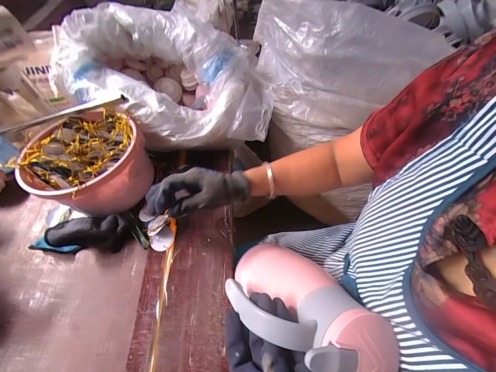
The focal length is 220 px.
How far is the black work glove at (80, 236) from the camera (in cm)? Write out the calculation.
Endpoints: (31, 245), (131, 236)
Real span ~ 20.3 cm
Apparent span = sqrt((131 - 31)**2 + (245 - 236)**2) = 100 px
Distance from the camera = focal length * real span / apparent span = 220 * 20.3 / 100 = 44.7 cm
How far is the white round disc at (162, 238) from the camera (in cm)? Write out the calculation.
Endpoints: (151, 248), (173, 231)
Real span ~ 5.8 cm
Apparent span = sqrt((173 - 151)**2 + (248 - 231)**2) = 28 px
Distance from the camera = focal length * real span / apparent span = 220 * 5.8 / 28 = 45.6 cm
